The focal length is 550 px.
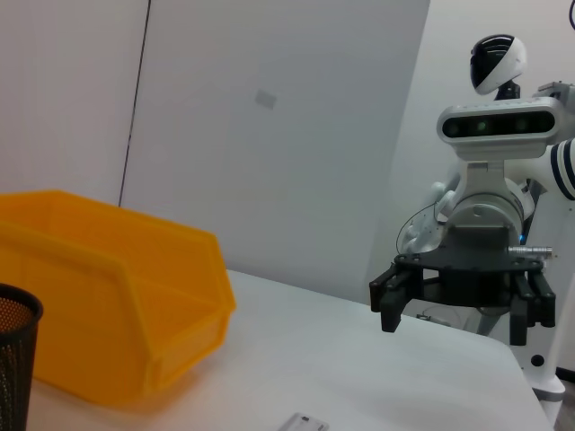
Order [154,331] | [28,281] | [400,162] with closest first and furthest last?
[28,281] < [154,331] < [400,162]

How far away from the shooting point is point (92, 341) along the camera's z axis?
39.6 centimetres

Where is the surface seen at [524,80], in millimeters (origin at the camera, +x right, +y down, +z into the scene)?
(1056, -600, 2408)

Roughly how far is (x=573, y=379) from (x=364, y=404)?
288.3 cm

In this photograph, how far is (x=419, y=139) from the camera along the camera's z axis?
252.9 centimetres

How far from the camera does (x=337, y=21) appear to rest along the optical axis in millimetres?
790

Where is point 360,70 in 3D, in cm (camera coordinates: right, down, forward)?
(11.4, -21.4, 79.6)

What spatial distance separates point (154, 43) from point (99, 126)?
16.1cm

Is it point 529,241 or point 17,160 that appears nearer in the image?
point 17,160

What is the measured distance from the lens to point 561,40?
2.37 m

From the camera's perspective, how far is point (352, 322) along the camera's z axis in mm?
703

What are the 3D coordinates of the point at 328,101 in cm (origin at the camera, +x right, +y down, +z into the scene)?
(6.9, -17.3, 80.8)

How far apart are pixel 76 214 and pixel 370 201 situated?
440 mm

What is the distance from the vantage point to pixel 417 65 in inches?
97.00

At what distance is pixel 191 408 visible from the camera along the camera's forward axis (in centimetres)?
43.6

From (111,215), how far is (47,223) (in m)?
0.07

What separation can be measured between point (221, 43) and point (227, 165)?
0.592ft

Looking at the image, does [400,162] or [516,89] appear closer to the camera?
[516,89]

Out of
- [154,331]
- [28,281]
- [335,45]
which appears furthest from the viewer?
[335,45]

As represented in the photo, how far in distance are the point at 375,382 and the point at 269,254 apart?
0.34 metres

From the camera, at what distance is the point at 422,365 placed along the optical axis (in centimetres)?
61.2

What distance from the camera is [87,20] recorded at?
2.192 ft

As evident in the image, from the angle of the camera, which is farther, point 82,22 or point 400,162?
point 400,162
